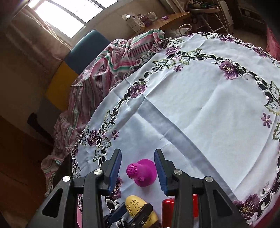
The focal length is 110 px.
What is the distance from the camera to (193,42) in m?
0.28

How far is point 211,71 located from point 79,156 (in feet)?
1.78

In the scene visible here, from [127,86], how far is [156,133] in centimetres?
24.0

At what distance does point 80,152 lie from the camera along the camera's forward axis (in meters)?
0.39

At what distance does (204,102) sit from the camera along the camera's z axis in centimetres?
18.3

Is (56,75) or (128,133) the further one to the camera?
(56,75)

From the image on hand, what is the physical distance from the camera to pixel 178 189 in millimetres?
58

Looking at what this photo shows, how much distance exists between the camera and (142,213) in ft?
0.40

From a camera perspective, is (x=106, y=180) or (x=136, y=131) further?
(x=136, y=131)

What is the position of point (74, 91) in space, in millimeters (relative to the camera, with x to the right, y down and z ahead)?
(-448, -215, 641)

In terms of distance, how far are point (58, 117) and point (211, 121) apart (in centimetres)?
107.0

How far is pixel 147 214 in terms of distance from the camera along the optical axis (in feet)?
0.40

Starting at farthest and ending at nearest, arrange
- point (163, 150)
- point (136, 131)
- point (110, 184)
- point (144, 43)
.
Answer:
point (144, 43)
point (136, 131)
point (163, 150)
point (110, 184)

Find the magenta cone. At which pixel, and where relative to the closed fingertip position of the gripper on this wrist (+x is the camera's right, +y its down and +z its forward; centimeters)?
(141,172), offset (0.5, 5.1, 4.4)

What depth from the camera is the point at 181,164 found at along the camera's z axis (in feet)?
0.54

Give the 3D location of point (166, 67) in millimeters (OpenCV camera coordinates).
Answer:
(91, -174, 297)

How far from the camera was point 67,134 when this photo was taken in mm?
621

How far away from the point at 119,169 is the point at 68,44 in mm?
1264
